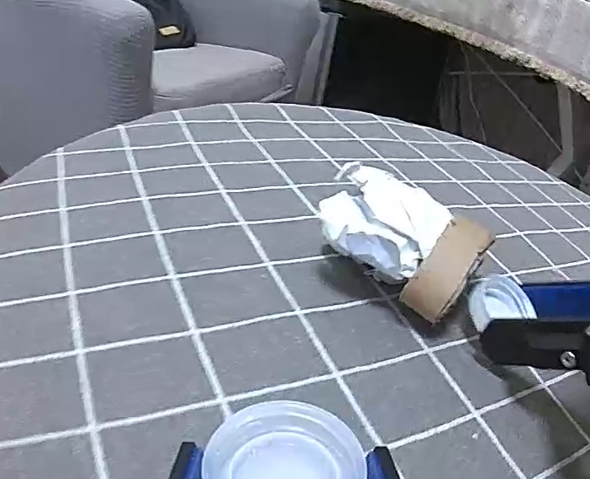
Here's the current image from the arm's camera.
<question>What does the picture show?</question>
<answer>A round grey table with a white grid pattern holds a crumpled white item with a brown band, with clear round plastic pieces on dark and blue holders at the edges and a grey armchair behind.</answer>
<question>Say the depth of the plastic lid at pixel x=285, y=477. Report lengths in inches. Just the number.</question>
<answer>4.7</answer>
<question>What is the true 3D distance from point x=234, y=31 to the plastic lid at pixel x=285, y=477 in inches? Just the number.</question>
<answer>51.5</answer>
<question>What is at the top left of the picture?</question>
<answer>It is a grey upholstered armchair.</answer>
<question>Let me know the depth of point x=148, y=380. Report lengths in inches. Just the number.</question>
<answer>5.9</answer>
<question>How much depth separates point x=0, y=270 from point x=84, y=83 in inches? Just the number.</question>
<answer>23.8</answer>
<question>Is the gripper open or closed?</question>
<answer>It isn't clear from this view whether the gripper is open or closed.</answer>
